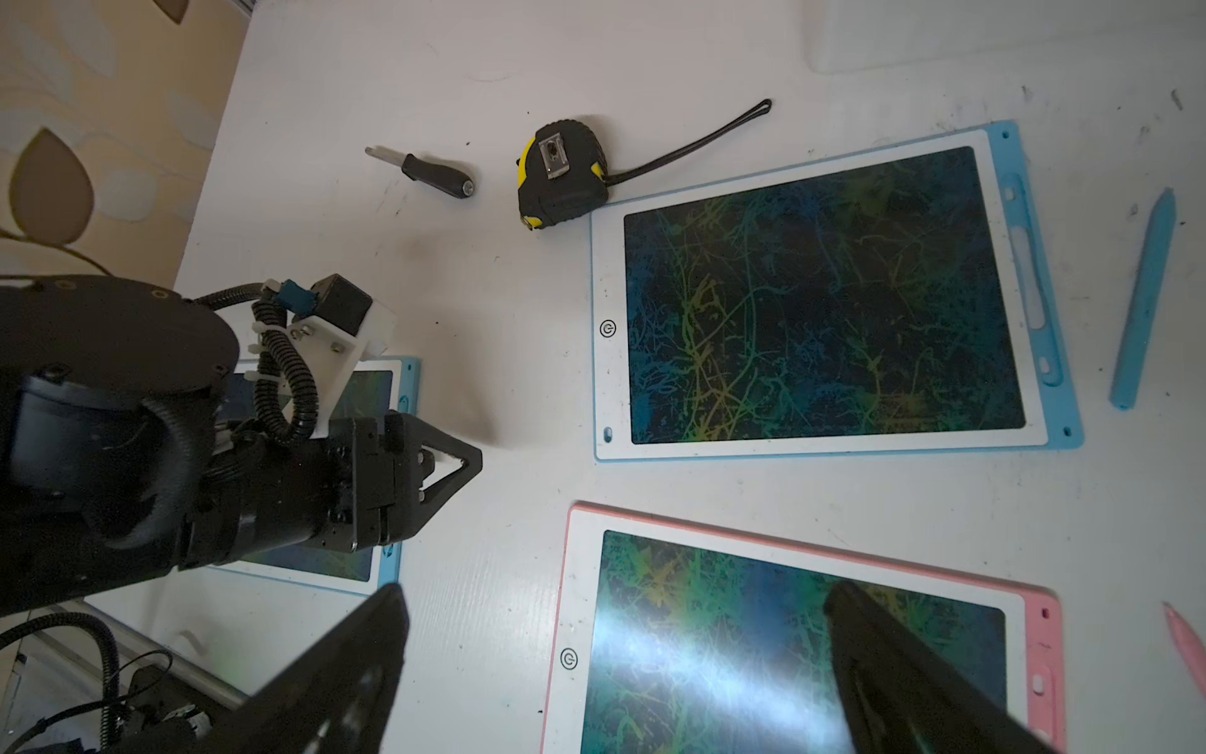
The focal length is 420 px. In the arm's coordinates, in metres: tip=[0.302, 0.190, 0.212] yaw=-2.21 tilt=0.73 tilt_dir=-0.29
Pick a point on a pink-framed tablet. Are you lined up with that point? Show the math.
Pink-framed tablet: at (688, 661)
Spot straight below the gripper: (697, 519)
Offset right in the image ≈ -0.008 m
Offset up in the image ≈ -0.081 m
Image right, in the arm's axes = (cos(yaw), sin(yaw)) = (cos(-2.21), sin(-2.21)) = (-0.597, -0.803)
Image up, in the arm's axes = (-sin(yaw), cos(yaw)) = (0.803, -0.597)
Move = offset right · image right + offset up · image up = -0.008 · (-0.597, -0.803) + (-0.081) · (0.803, -0.597) = (-0.060, 0.055) m
New position = tip + move = (0.302, 0.190) + (-0.060, 0.055) = (0.242, 0.245) m
Distance to move = √((-0.060)² + 0.055²) = 0.081 m
Lined up (within 0.02 m)? 0.081 ≥ 0.02, so no
